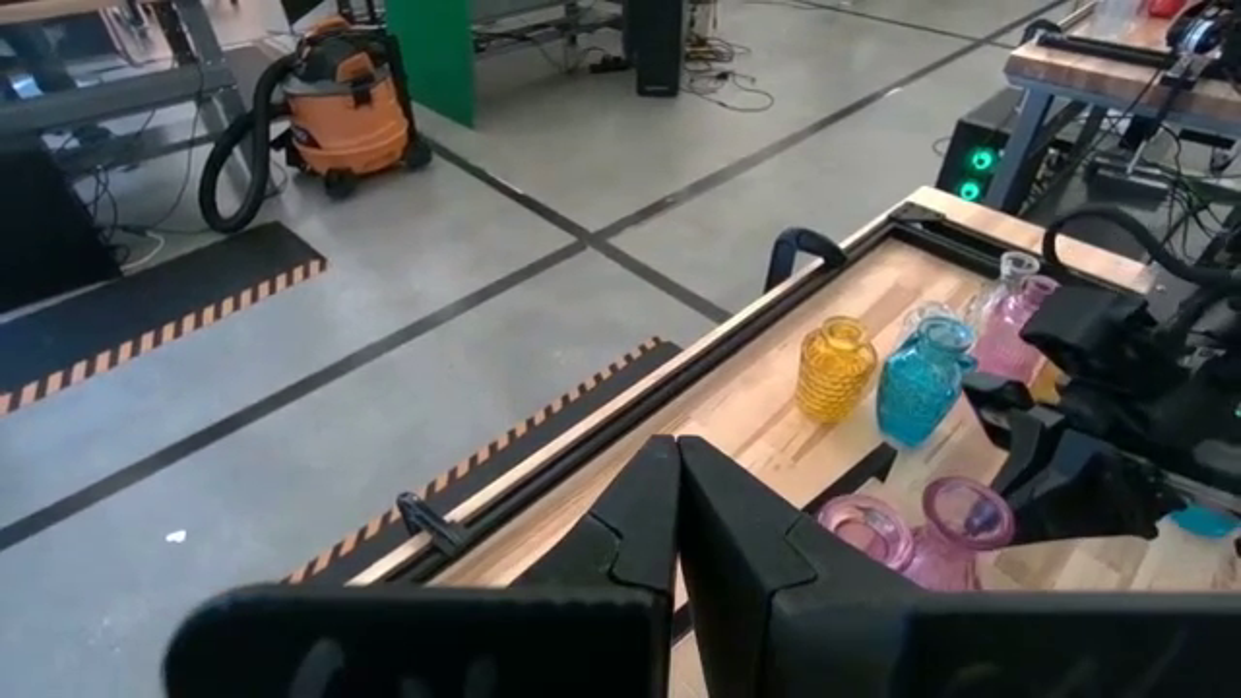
> Which is bigger, the amber vase @ (838, 351) or the small teal vase @ (927, 367)?
The small teal vase.
> nearer the camera? the orange vacuum cleaner or the small teal vase @ (927, 367)
The small teal vase.
> Find the depth of the amber vase @ (838, 351). Roughly is fine.
Around 23 inches.
> 1 inch of clearance, enough for the amber vase @ (838, 351)?
Nope.
> I'm curious how wide the small teal vase @ (927, 367) is. Roughly is fine.
Around 3 inches.
> Determine the distance from the orange vacuum cleaner @ (351, 138) to the small teal vase @ (927, 367). Roughly is fine.
Around 109 inches.
